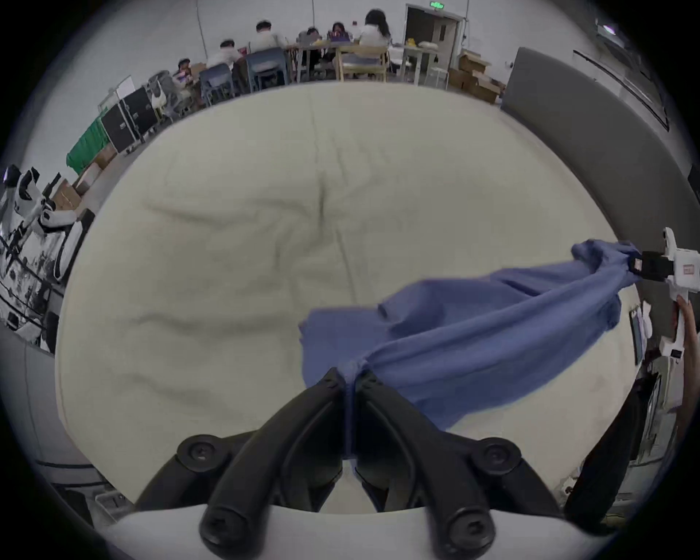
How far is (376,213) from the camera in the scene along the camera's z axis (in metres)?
0.26

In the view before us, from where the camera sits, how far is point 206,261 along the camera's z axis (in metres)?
0.23

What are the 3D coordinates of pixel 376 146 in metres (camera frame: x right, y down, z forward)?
(0.050, -0.263, 0.347)

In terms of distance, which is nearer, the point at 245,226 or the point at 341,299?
the point at 341,299

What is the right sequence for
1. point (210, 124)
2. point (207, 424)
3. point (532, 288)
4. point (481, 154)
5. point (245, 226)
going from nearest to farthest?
point (207, 424) < point (532, 288) < point (245, 226) < point (481, 154) < point (210, 124)

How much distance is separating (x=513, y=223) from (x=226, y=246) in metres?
0.43

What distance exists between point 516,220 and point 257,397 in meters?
0.44

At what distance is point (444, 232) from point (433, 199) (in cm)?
6.5

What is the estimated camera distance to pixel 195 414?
0.15 m

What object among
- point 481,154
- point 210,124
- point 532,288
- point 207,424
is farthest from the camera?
point 210,124

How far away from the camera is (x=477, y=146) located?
384 mm

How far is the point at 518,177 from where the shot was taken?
337mm

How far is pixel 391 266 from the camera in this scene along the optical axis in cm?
22.4

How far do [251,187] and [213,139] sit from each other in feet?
1.17

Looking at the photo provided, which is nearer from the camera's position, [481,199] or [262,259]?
[262,259]

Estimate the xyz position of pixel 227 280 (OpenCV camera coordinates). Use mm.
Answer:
(-144, -1, 217)

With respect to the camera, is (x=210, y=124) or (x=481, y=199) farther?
(x=210, y=124)

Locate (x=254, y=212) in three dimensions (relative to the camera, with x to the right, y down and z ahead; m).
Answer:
(-0.136, -0.098, 0.264)

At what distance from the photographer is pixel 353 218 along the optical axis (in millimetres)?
256

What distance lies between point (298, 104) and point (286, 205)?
1.738ft

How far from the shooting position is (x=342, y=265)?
22.5 centimetres

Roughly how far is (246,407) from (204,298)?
13.3 cm

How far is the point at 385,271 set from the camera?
0.727ft
